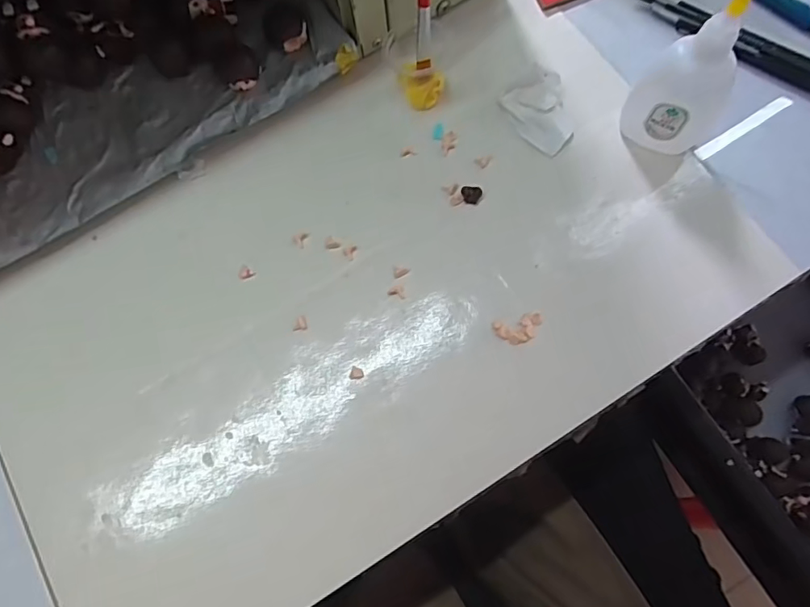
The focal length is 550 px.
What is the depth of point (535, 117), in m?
0.31
